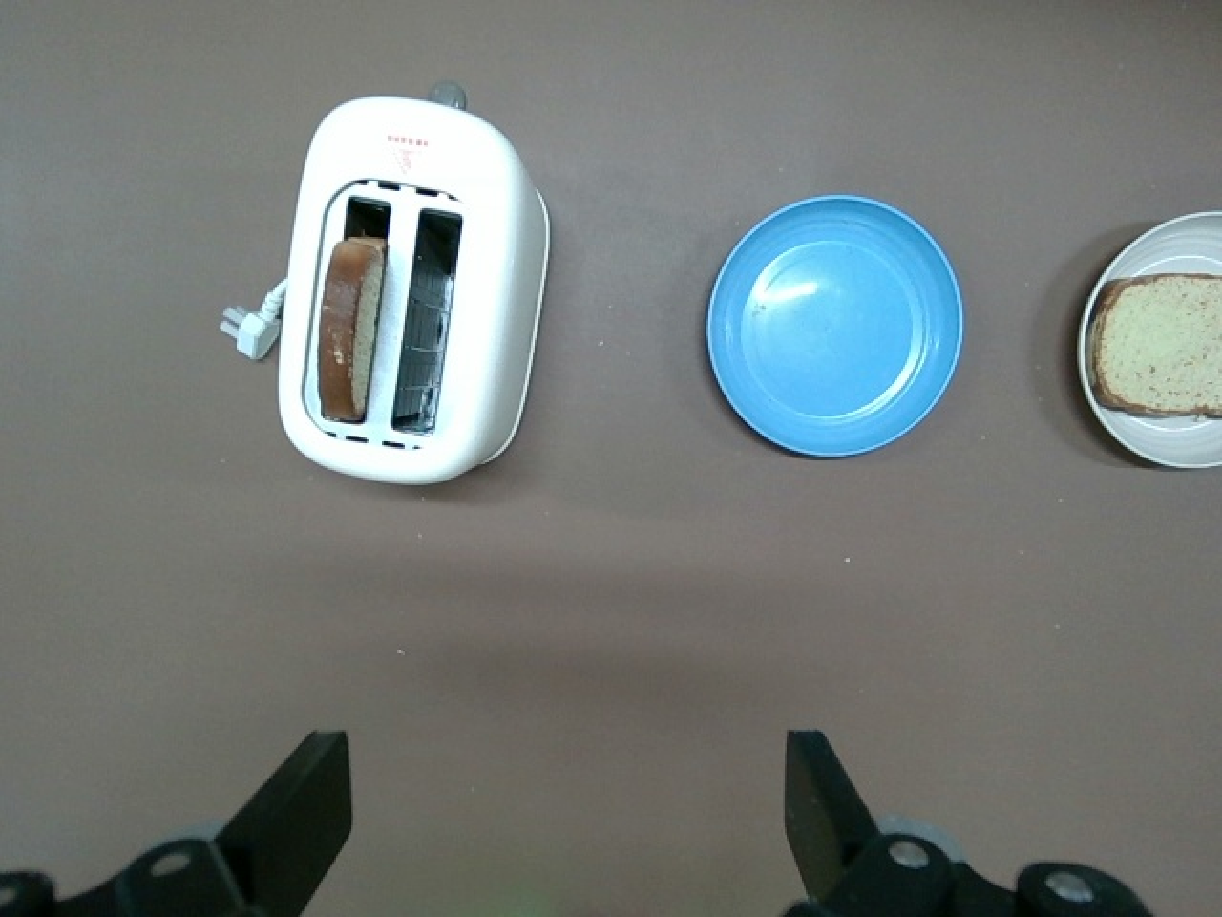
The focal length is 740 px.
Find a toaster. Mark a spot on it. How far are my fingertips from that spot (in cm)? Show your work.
Where the fingertips would meet: at (571, 746), depth ≈ 16.4 cm
Toaster: at (417, 190), depth ≈ 42.5 cm
Ahead = object depth − fingertip depth = 42.5 − 16.4 = 26.1 cm
Right of the fingertips ≈ -10.5 cm
Down from the fingertips ≈ -22.1 cm
Total distance = √(ahead² + right² + down²) = √(26.1² + (-10.5)² + (-22.1)²) = 35.8 cm
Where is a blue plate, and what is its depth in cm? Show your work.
Location: (837, 306)
Edges: (835, 197), (835, 455)
Size in pixels = 455 − 197 = 258 px
Real size ≈ 19.8 cm
Distance from the camera = focal length × real size / size in pixels = 740 × 19.8 / 258 = 56.8 cm
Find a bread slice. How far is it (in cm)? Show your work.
Location: (1156, 333)
Edges: (1156, 276), (1156, 415)
Size in pixels = 415 − 276 = 139 px
Real size ≈ 10.8 cm
Distance from the camera = focal length × real size / size in pixels = 740 × 10.8 / 139 = 57.5 cm
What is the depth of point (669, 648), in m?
0.625
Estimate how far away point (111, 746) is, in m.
0.630
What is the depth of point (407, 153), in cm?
41.6
